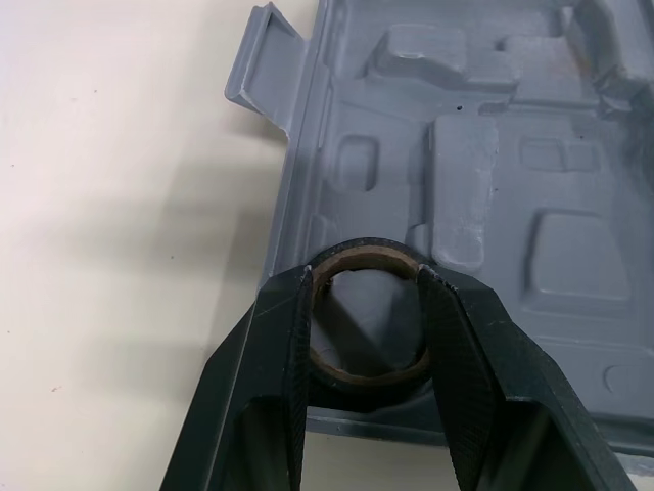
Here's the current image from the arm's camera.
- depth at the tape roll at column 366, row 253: 11.1 cm
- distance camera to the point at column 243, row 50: 12.0 cm
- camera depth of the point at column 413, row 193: 12.5 cm
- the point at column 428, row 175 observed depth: 12.3 cm
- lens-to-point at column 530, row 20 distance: 16.1 cm
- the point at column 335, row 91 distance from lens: 14.3 cm
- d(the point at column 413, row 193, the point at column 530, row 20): 10.0 cm
